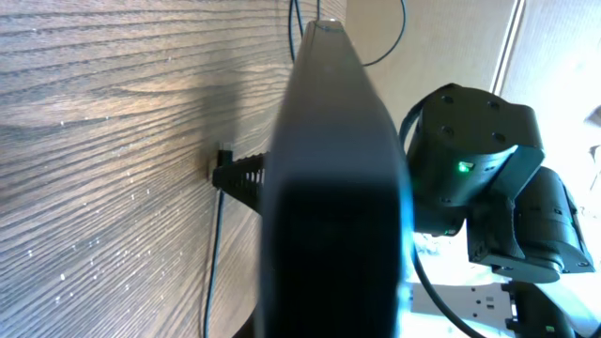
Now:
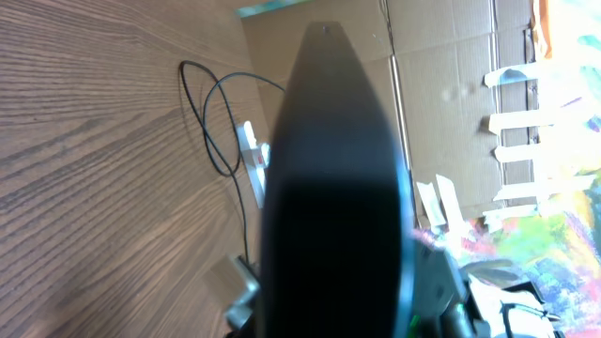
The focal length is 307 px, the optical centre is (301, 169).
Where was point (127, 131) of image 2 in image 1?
out of view
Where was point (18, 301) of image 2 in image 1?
[40, 53]
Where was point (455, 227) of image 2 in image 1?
hidden
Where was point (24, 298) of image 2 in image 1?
[50, 54]
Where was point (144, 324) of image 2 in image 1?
[182, 174]
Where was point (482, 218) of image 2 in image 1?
hidden
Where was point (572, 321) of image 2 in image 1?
out of view
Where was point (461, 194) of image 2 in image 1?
hidden
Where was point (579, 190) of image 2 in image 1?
out of view
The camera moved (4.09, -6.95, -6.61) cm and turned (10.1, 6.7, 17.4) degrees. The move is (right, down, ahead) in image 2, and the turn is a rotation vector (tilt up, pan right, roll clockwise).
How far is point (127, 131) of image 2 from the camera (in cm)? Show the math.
Match in image 1: out of view, so can't triangulate
Depth by eye ≈ 30.9 cm
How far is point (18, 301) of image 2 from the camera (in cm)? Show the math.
Match in image 1: (40, 53)
Lens distortion: small
Without the rotation = (40, 53) rotated by (-10.1, -6.7, -17.4) degrees = (-37, 195)
Parallax in y = 195 - 301 = -106 px
Pixels from centre = 195 - 169 = 26 px
Depth = (focal length · move down - pixels from centre · move ahead) / parallax = (307 · (-6.95) - 26 · (-6.61)) / (-106) = (-2133.65 - (-171.86)) / (-106) = -1961.79 / (-106) = 18.5 cm
